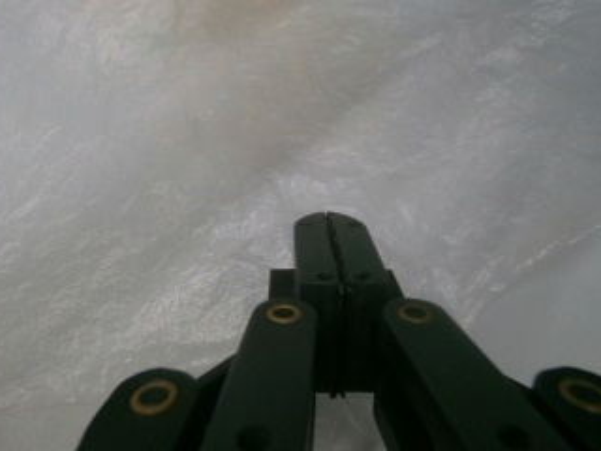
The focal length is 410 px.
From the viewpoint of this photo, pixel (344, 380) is 8 cm away.
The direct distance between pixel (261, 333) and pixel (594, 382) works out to 5 cm.
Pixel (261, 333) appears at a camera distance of 7 cm.
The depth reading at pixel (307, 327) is 7 cm.
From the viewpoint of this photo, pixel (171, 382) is 6 cm away.
